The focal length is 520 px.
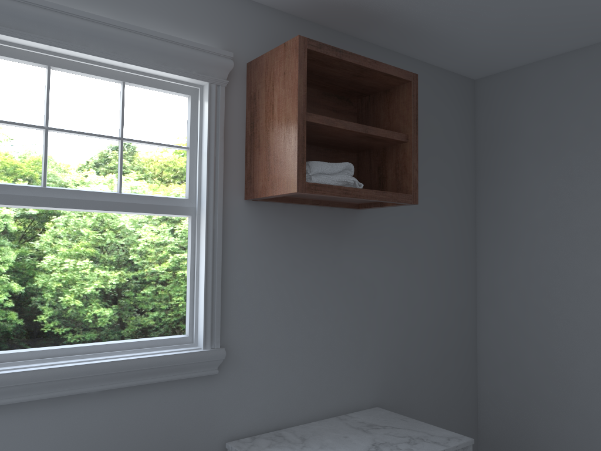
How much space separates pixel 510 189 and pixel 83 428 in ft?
7.86

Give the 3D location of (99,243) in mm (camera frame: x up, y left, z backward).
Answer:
(-475, 5162, -13366)

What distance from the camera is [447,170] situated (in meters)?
2.92

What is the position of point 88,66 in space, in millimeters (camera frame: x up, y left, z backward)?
(558, 744, -1830)

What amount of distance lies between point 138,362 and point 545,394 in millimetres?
2081

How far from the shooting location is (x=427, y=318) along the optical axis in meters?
2.77

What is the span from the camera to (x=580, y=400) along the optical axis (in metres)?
2.56

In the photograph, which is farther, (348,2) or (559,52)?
(559,52)

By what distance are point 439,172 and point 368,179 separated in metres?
0.66

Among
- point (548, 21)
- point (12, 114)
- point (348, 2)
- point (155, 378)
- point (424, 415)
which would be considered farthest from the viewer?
point (12, 114)

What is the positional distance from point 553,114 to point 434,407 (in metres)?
1.67

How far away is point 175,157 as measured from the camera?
14656mm

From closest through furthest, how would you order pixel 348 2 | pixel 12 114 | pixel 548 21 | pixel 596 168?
pixel 348 2 < pixel 548 21 < pixel 596 168 < pixel 12 114

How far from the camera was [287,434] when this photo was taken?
2107mm

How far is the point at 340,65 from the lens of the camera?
6.72ft

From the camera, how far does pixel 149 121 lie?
14.7 m

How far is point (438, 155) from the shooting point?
2880 millimetres

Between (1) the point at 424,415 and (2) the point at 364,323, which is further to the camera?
(1) the point at 424,415

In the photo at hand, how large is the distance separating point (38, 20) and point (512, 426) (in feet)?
9.49

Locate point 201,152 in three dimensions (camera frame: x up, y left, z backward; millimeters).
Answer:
(285, 388, -2032)

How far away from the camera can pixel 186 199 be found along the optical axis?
2.03 meters

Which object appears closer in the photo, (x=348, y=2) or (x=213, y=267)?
(x=213, y=267)

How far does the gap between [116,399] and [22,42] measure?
120 cm
